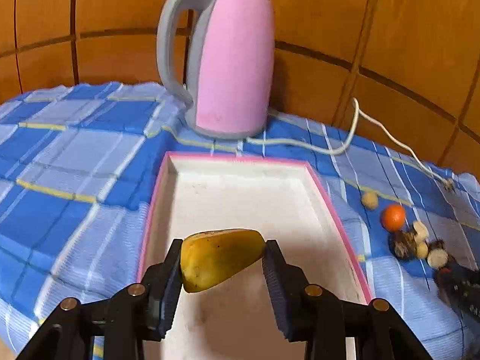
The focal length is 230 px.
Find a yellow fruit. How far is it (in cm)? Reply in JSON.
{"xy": [211, 255], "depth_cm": 9.5}
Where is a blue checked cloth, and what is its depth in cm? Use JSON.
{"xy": [37, 201], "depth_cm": 22.8}
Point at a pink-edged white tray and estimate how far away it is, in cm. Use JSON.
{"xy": [224, 356], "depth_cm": 13.8}
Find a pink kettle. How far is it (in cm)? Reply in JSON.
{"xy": [224, 95], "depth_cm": 32.4}
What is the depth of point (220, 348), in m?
0.143
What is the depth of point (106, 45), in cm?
49.7
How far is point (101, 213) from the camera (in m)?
0.232
